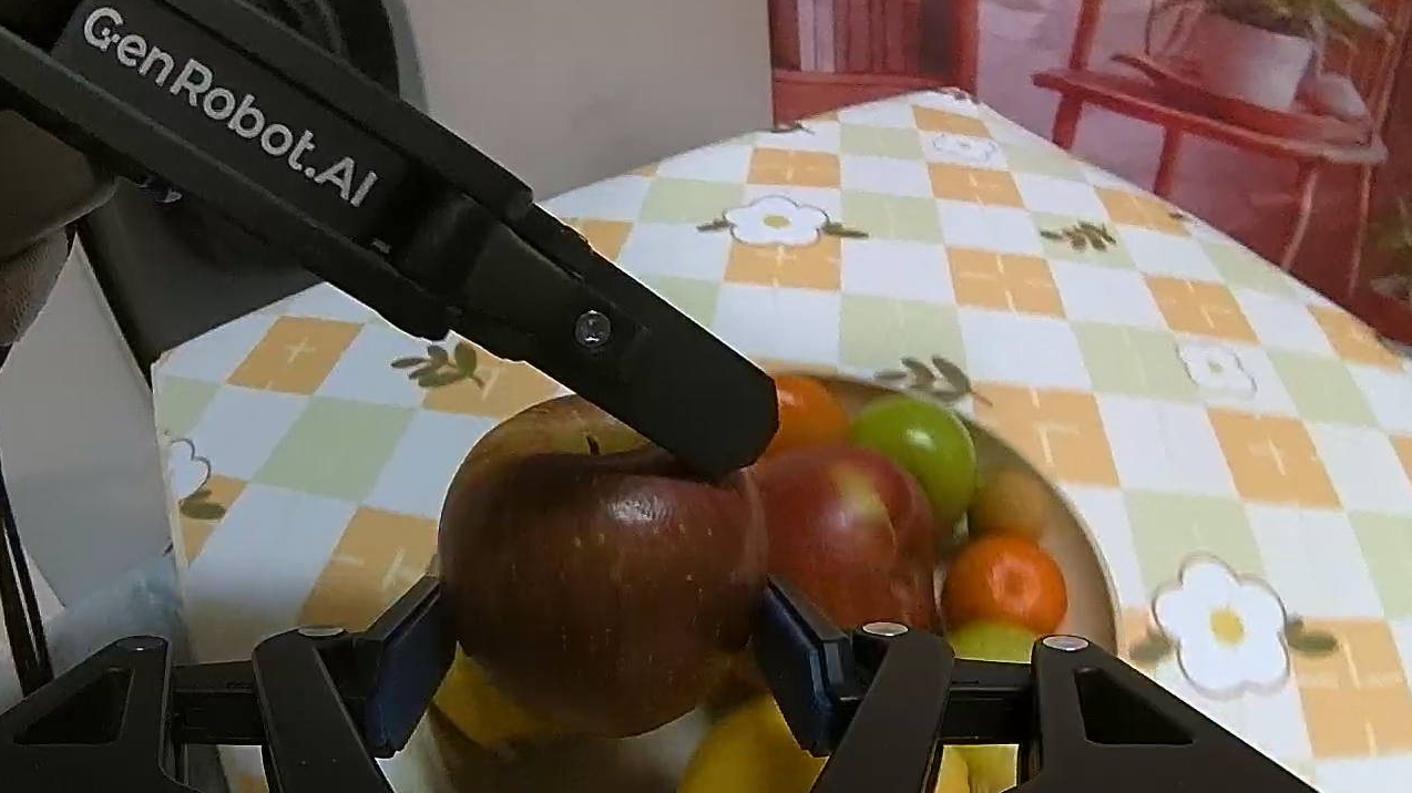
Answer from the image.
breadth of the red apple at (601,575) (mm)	53
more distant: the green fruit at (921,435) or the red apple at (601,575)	green fruit
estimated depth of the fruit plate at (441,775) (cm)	21
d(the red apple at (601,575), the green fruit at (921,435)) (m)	0.15
